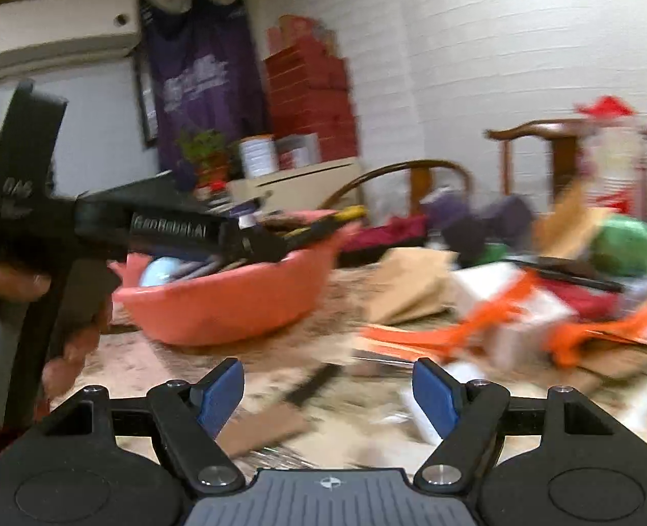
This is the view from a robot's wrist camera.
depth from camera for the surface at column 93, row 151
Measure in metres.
Approximately 1.539 m
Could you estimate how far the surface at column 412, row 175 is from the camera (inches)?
Approximately 61.7 in
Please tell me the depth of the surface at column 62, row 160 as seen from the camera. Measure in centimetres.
Approximately 142.5 cm
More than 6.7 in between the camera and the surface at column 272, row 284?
Yep
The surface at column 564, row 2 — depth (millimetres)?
Approximately 908 mm
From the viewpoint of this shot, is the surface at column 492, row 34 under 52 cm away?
Nope
